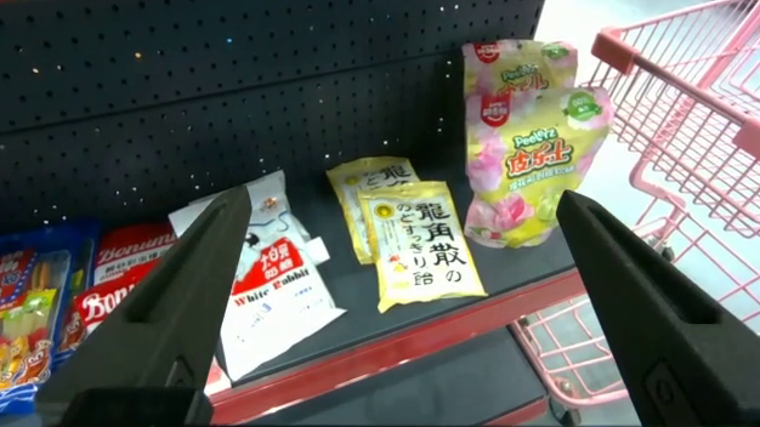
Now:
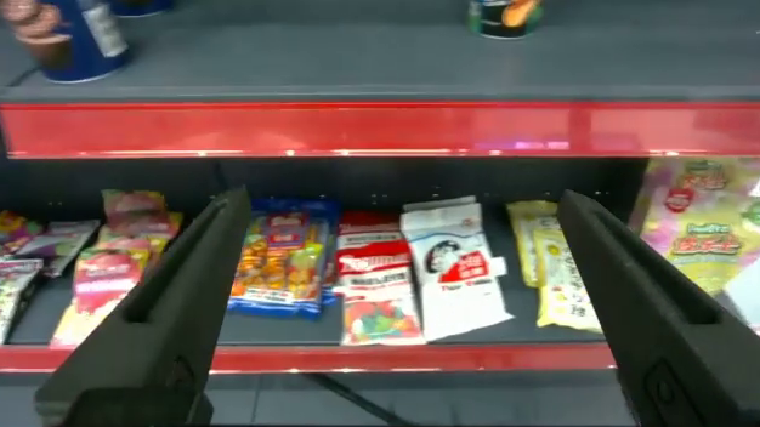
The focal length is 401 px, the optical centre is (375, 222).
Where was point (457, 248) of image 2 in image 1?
[255, 241]
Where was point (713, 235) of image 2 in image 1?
[542, 144]
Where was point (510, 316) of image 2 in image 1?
[340, 311]
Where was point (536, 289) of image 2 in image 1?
[373, 266]
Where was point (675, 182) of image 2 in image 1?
[495, 93]
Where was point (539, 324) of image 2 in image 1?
[381, 309]
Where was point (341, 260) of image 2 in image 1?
[86, 303]
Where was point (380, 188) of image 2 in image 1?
[148, 189]
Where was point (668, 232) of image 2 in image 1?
[495, 152]
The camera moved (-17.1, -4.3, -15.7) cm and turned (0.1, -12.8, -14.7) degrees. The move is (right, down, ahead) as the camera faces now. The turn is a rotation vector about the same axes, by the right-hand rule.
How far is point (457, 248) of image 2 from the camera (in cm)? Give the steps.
Same point in image 1: (255, 241)
Lens distortion: small
Corrected for the turn = (255, 241) rotated by (-0.1, 12.8, 14.7) degrees = (346, 222)
Parallax in x = 346 - 457 = -111 px
Pixels from centre = 346 - 375 = -29 px
Depth = (focal length * move right - pixels from centre * move ahead) / parallax = (401 * (-17.1) - (-29) * (-15.7)) / (-111) = (-6857.1 - 455.3) / (-111) = -7312.4 / (-111) = 65.9 cm
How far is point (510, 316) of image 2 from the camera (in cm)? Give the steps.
Same point in image 1: (340, 311)
Lens distortion: small
Corrected for the turn = (340, 311) rotated by (-0.1, 12.8, 14.7) degrees = (407, 311)
Parallax in x = 407 - 510 = -103 px
Pixels from centre = 407 - 375 = 32 px
Depth = (focal length * move right - pixels from centre * move ahead) / parallax = (401 * (-17.1) - 32 * (-15.7)) / (-103) = (-6857.1 - (-502.4)) / (-103) = -6354.7 / (-103) = 61.7 cm
